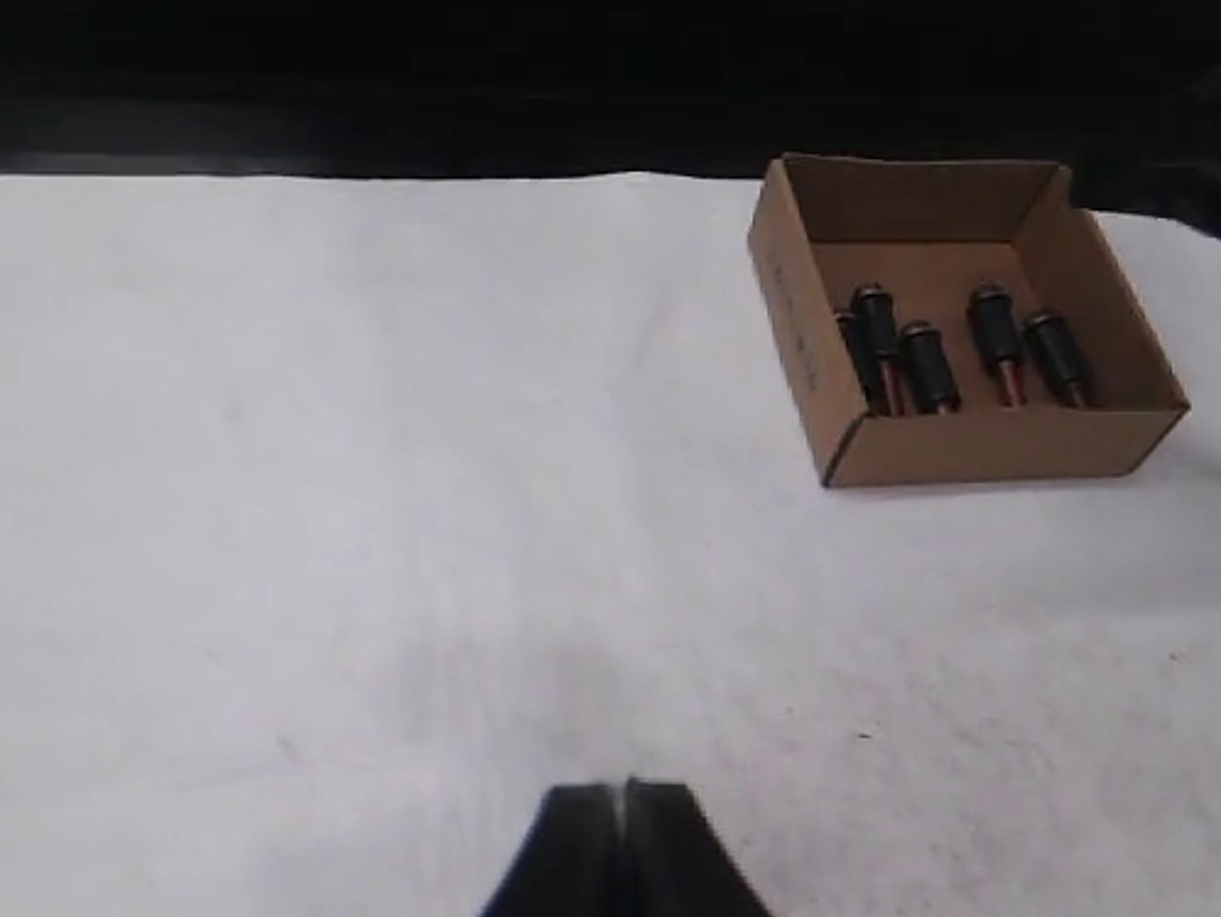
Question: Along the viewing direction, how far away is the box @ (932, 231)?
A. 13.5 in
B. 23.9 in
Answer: B

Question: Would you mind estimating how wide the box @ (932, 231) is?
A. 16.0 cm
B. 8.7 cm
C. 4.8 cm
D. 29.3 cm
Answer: A

